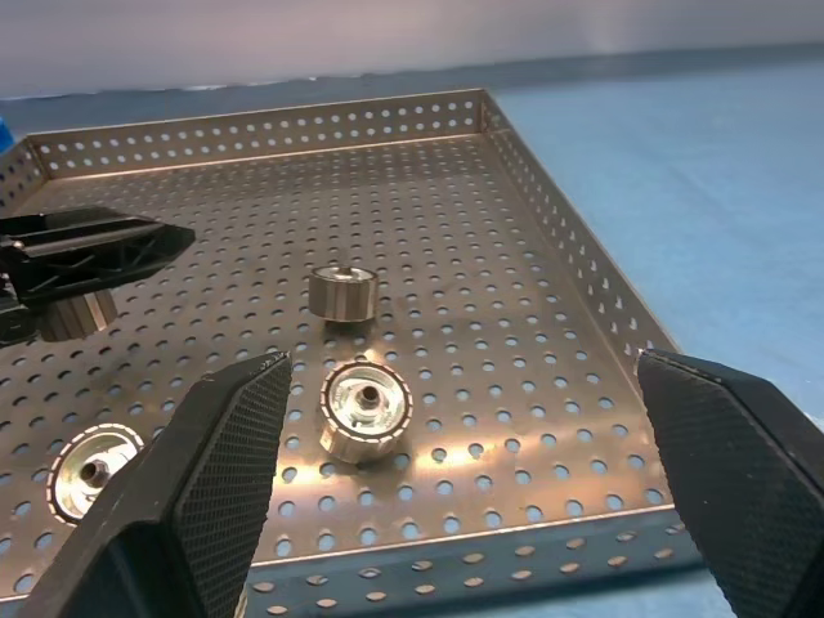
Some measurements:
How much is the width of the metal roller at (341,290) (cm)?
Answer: 3.3
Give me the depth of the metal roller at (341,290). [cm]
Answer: 24.5
